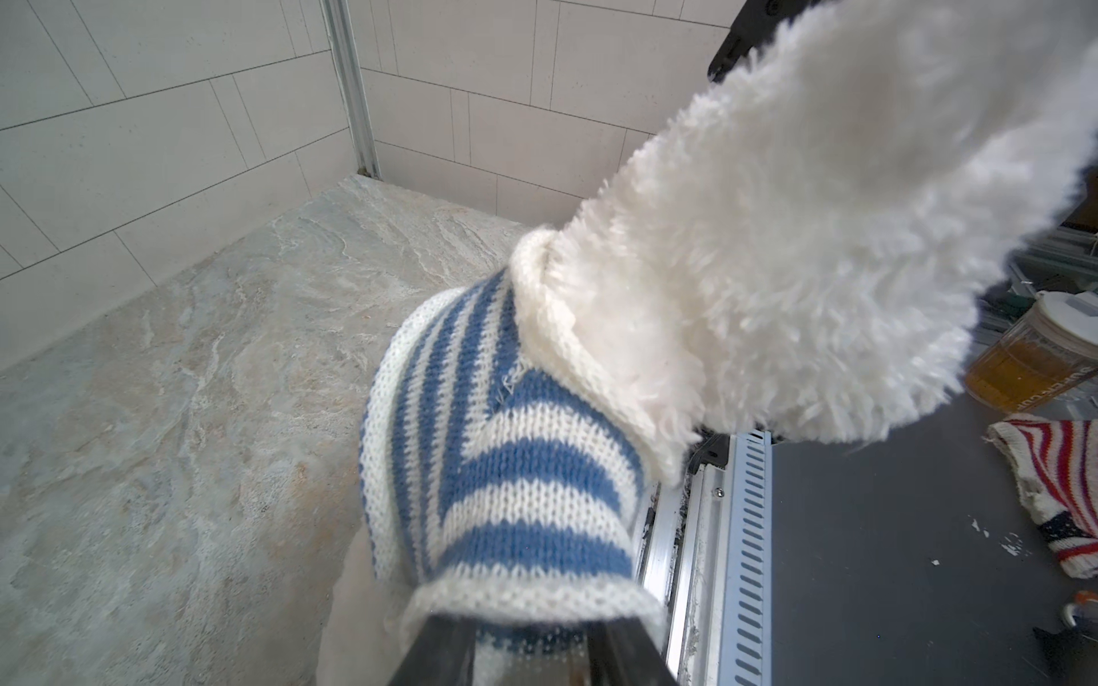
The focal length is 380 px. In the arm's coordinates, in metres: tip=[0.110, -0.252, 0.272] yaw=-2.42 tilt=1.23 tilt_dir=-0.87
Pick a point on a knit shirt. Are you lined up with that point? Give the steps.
Knit shirt: pixel (501, 473)
Spot straight below the gripper: (526, 587)
Gap right in the image ≈ -0.007 m
Gap up in the image ≈ 0.012 m
Image right, in the arm's axes = (cos(yaw), sin(yaw)) = (cos(-2.42), sin(-2.42)) = (-0.751, -0.661)
Image up, in the arm's axes = (-sin(yaw), cos(yaw)) = (0.661, -0.751)
Move = gap right × image right + gap up × image up = -0.007 × (-0.751, -0.661) + 0.012 × (0.661, -0.751) = (0.013, -0.004) m
Goal = tip + move = (0.110, -0.252) + (0.013, -0.004) = (0.123, -0.256) m
Length of the move = √(0.013² + (-0.004)²) = 0.014 m
Lined up (within 0.02 m)? 0.014 < 0.02, so yes
